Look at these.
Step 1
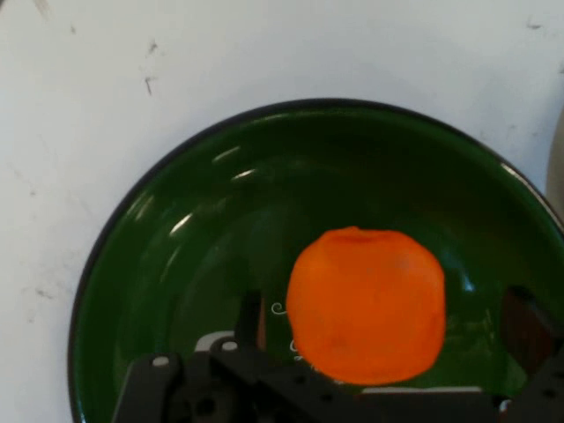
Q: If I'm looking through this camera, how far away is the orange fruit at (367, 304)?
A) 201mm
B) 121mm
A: A) 201mm
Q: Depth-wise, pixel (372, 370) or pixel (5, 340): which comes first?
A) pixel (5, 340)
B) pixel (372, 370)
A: B) pixel (372, 370)
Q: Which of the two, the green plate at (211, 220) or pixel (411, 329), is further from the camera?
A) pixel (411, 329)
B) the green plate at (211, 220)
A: B) the green plate at (211, 220)
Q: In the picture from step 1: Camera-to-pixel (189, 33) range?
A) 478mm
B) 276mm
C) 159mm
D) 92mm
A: B) 276mm
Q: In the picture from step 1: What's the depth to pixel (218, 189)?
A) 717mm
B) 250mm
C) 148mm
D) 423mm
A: B) 250mm
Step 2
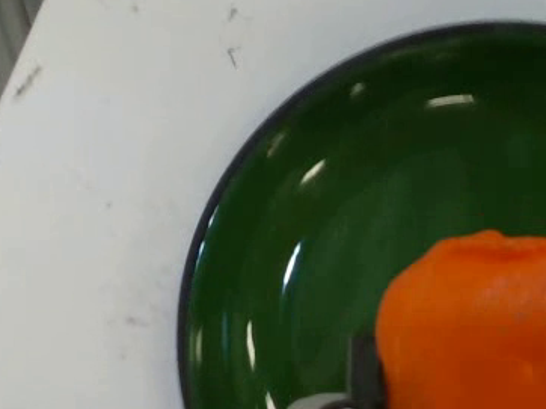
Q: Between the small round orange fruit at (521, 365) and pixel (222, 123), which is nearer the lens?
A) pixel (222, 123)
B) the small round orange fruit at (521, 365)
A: B) the small round orange fruit at (521, 365)
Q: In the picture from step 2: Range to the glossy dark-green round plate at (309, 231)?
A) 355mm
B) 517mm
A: A) 355mm
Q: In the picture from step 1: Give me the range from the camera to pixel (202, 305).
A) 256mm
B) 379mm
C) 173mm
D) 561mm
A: A) 256mm
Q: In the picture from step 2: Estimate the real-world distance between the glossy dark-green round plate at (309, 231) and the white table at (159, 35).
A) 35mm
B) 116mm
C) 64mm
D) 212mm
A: B) 116mm
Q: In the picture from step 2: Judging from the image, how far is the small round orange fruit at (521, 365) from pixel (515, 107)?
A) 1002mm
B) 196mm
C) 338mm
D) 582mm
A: B) 196mm
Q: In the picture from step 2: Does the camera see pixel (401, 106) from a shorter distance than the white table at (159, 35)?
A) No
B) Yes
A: B) Yes
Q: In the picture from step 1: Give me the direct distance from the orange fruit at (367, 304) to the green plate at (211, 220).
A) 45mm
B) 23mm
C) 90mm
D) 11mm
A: C) 90mm
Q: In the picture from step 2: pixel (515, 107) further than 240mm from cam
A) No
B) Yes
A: B) Yes
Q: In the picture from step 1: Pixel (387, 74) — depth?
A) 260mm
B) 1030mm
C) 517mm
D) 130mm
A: A) 260mm
